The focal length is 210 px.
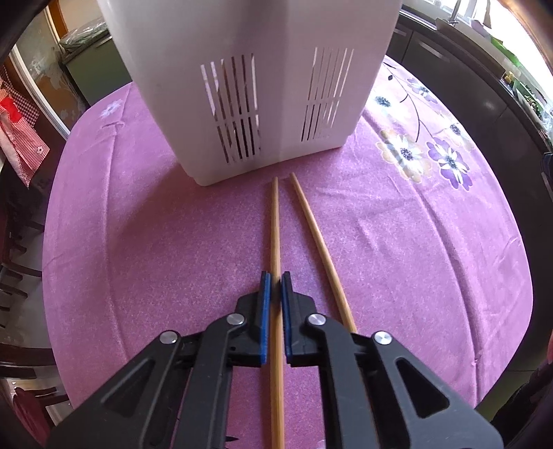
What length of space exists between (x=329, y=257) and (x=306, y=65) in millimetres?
113

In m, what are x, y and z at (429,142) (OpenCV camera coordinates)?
(0.175, -0.096, 0.179)

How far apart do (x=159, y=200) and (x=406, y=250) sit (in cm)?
19.6

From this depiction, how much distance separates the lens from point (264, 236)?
5.54 inches

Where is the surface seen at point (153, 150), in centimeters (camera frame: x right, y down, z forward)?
(-11.5, -7.3, 17.1)

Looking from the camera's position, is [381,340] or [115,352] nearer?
[381,340]

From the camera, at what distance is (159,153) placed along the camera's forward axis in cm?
16.9

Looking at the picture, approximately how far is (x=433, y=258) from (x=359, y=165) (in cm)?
9.9

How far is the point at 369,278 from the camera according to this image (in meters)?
0.130

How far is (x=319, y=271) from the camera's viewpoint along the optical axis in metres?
0.133

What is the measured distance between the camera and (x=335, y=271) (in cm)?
12.8

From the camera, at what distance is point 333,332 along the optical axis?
0.070m

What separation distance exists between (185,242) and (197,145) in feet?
0.218

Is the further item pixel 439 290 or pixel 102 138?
pixel 102 138

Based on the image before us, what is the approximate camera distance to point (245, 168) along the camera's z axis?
0.150 meters

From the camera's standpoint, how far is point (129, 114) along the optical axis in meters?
0.198

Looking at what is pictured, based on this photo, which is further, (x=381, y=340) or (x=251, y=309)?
(x=251, y=309)

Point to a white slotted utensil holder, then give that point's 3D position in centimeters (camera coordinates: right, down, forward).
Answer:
(249,86), at (-1.2, -6.7, 8.6)
